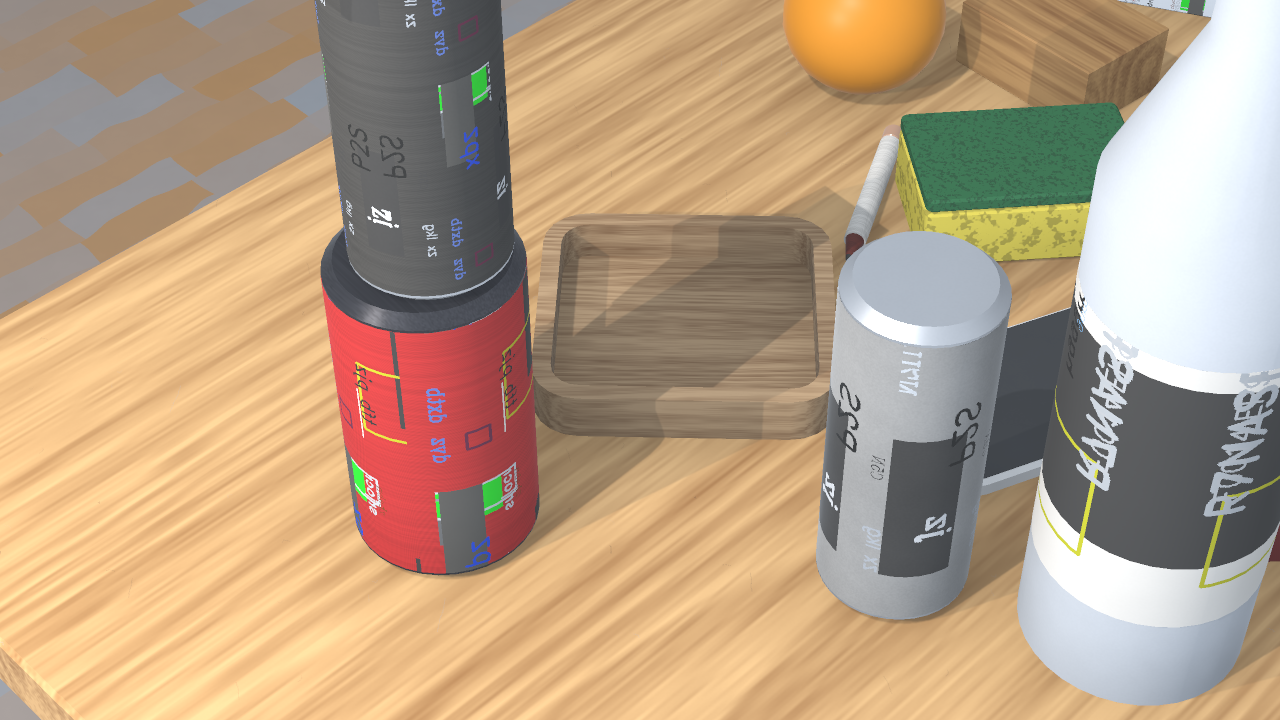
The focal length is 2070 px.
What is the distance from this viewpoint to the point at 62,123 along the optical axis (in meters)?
2.187

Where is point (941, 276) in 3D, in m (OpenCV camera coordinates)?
(0.092, -0.026, 0.633)

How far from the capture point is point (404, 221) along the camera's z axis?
61.7cm

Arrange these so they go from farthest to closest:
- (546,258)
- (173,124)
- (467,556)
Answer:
(173,124) > (546,258) > (467,556)

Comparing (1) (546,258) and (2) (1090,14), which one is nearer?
(1) (546,258)

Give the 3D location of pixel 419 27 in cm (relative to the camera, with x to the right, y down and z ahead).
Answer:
(-6.1, -9.2, 57.1)

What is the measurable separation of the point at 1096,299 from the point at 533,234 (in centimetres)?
32.0

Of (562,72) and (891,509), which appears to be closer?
(891,509)

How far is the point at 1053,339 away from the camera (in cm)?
79.8

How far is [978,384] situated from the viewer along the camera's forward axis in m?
0.634

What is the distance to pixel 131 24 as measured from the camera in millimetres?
2323

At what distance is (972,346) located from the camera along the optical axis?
0.620m

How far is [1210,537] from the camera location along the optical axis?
624 mm

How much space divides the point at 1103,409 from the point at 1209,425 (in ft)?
0.104

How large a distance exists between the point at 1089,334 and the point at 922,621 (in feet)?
0.479

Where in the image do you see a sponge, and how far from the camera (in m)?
(1005, 175), 0.830 m

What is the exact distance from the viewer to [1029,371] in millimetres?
785

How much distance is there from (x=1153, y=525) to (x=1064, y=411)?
4.3cm
